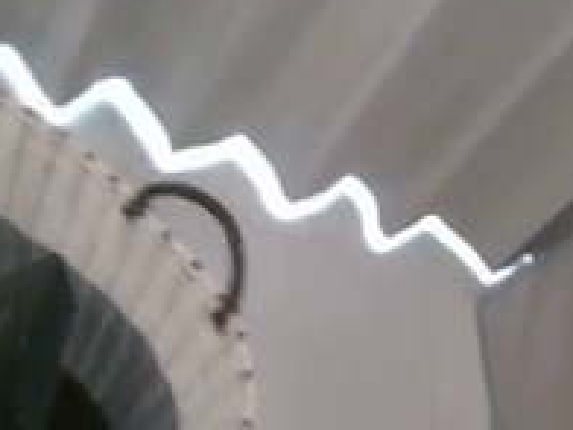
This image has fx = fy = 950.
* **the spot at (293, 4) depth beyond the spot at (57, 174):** 0.48 meters
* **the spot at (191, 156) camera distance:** 1.62 meters
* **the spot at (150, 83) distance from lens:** 1.54 meters
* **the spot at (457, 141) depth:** 1.57 meters
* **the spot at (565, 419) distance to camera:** 1.45 meters
